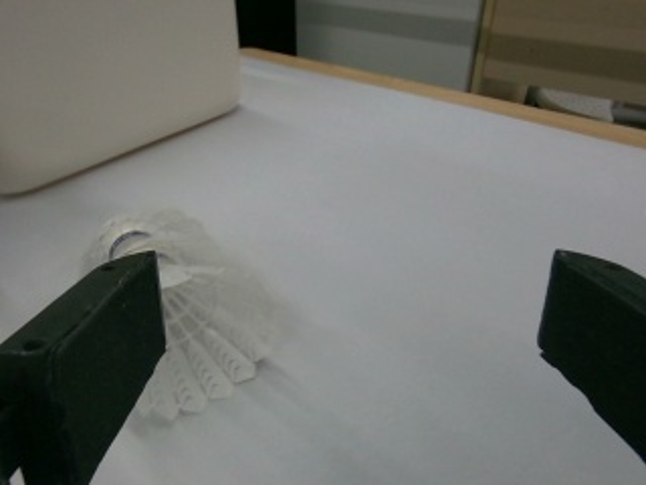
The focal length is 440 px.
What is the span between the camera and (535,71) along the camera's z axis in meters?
1.34

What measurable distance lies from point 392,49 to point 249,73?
3.886 feet

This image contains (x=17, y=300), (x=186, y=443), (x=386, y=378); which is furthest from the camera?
(x=17, y=300)

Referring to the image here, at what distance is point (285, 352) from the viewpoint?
19.8 cm

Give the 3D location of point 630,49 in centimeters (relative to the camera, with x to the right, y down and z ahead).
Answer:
(80.8, -50.7, 116.1)

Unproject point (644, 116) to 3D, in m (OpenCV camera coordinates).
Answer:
(1.256, -0.493, 1.726)

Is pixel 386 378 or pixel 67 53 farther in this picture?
pixel 67 53

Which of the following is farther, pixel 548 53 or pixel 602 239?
pixel 548 53

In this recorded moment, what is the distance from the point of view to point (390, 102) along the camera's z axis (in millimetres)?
449

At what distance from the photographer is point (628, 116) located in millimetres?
1760

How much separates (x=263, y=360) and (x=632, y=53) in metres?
1.40

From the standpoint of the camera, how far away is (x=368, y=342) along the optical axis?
202 mm

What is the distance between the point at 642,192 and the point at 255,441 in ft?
0.97

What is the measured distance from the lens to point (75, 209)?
30.1cm

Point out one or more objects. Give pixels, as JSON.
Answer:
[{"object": "shuttlecock", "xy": [200, 304]}]

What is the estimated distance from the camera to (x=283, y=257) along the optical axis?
25.2cm

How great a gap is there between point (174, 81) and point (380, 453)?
324 millimetres

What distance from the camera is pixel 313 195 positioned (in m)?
0.31
